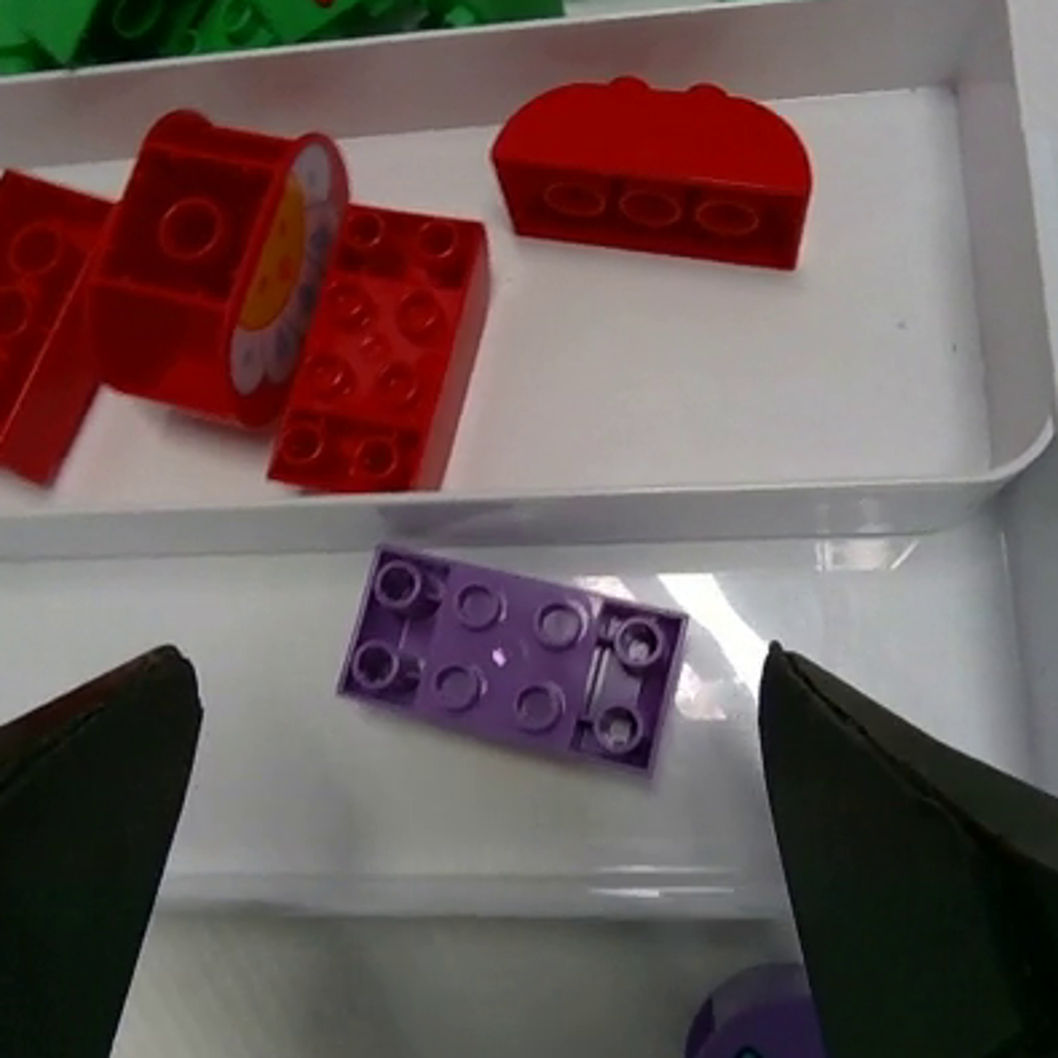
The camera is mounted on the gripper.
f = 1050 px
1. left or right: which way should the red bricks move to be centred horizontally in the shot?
right
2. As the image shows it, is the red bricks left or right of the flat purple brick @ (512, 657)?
left
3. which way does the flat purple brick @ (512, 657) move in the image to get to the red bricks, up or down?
up
